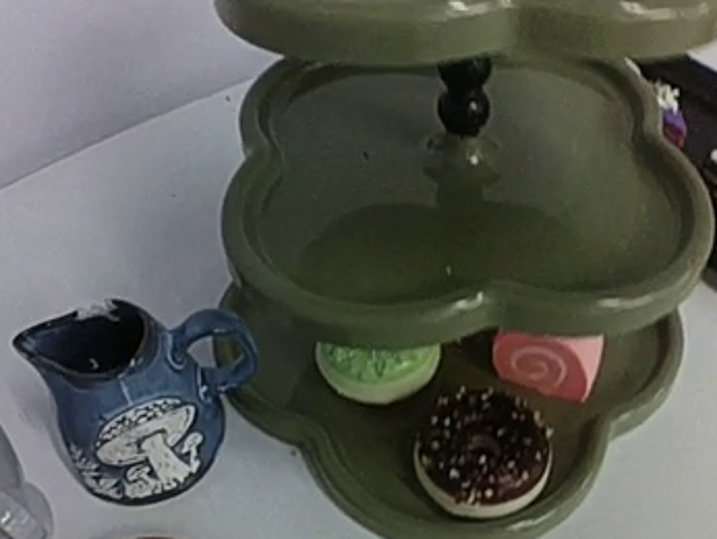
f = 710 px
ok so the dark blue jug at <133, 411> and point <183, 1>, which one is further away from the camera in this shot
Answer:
point <183, 1>
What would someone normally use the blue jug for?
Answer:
It's normally used for holding and pouring liquids such as milk.
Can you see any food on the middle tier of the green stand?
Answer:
No, it's empty.
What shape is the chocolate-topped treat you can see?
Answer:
It's a round ring, like a doughnut.
